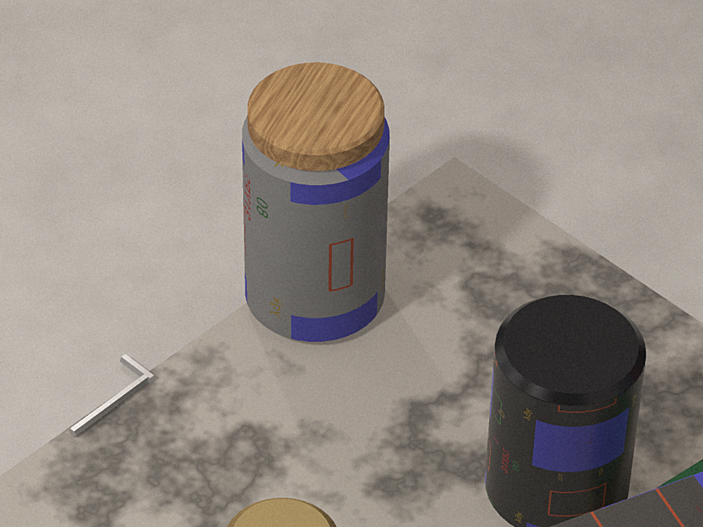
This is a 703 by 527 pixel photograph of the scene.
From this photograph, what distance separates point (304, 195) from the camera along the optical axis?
1.436m

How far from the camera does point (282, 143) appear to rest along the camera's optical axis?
1.423 m

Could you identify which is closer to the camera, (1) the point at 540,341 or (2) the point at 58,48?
(1) the point at 540,341

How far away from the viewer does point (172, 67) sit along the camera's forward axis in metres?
1.678

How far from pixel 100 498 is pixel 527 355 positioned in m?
0.239

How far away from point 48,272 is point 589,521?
476 mm

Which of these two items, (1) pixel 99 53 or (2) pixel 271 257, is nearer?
(2) pixel 271 257

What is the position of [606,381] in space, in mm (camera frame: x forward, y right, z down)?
(1356, 123, 57)

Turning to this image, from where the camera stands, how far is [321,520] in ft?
4.142

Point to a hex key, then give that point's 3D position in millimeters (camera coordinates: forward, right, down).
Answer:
(118, 397), at (1485, -123, 71)

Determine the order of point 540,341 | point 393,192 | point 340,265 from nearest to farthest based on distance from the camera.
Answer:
point 540,341
point 340,265
point 393,192

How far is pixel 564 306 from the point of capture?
54.75 inches

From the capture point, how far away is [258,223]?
1.470m

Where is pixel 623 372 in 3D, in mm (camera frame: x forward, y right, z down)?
(1360, 131, 53)

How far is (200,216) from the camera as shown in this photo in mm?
1590

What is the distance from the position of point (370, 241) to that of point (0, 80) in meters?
0.305

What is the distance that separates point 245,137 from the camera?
1.452m

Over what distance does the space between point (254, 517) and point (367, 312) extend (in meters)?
0.272

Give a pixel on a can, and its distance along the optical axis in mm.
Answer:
(562, 410), 1353 mm
